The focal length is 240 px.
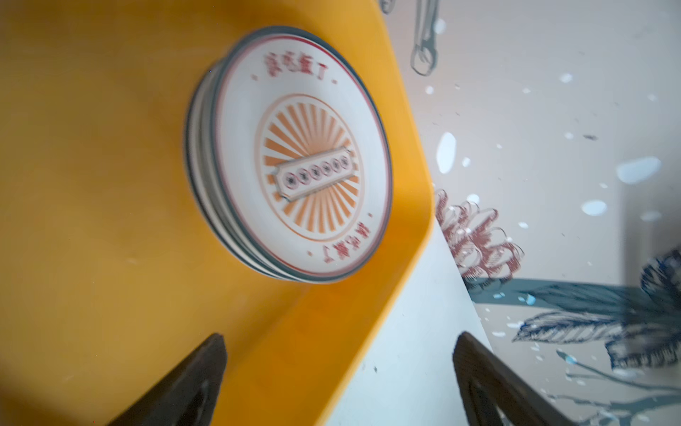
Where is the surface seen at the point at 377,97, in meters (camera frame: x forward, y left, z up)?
(0.244, -0.038, 0.105)

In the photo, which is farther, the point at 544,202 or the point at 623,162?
the point at 544,202

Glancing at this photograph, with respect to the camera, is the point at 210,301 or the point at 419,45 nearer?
the point at 210,301

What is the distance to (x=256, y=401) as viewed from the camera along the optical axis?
0.15 meters

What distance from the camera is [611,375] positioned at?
1.611ft

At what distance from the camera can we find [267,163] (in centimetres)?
16.6

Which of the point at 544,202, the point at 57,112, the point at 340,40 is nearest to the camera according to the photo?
the point at 57,112

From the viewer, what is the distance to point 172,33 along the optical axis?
0.15 m

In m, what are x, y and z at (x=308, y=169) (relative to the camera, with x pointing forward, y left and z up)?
(0.191, 0.025, 0.028)

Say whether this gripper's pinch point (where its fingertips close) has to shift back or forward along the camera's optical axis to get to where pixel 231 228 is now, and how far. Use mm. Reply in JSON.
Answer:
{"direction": "forward", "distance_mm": 49}

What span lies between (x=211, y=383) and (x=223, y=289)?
0.10 meters

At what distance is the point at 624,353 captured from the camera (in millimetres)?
444

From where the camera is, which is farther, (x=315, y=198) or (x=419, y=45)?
(x=419, y=45)

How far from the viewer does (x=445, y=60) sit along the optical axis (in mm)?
296

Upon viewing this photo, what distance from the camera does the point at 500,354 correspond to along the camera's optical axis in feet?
2.08

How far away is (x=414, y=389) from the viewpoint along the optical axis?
343 mm

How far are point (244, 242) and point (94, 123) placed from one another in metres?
0.10

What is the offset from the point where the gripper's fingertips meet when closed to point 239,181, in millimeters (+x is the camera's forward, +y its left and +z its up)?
(53, 61, 66)

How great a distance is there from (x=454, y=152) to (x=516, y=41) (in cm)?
14.0

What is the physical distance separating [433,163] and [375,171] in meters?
0.19

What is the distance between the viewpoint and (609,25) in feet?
0.72

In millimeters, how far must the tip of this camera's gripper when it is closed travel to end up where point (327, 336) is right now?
97

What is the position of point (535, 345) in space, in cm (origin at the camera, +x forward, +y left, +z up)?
(54.8, -45.1, -29.6)

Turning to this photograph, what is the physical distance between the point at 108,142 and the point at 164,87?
0.04m

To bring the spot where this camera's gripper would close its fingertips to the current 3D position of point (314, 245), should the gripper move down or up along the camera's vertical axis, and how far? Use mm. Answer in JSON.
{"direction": "up", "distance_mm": 24}

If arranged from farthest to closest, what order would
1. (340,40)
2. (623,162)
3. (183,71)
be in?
(623,162)
(340,40)
(183,71)

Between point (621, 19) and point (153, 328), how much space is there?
1.426 ft
